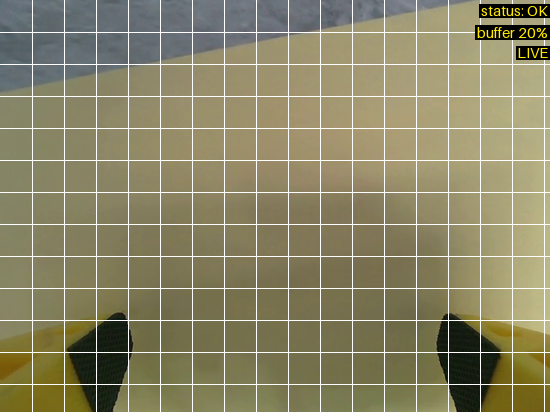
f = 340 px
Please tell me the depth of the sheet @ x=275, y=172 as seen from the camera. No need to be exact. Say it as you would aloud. ninety-six millimetres
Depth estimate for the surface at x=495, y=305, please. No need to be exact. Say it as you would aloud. ninety-nine millimetres
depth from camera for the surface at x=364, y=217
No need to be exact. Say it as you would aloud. ninety-seven millimetres
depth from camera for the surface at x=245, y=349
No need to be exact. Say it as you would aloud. one hundred millimetres
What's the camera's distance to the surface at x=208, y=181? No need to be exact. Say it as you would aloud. ninety-seven millimetres
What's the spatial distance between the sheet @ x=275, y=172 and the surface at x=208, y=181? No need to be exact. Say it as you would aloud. nineteen millimetres
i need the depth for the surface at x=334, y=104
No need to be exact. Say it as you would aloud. ninety-five millimetres
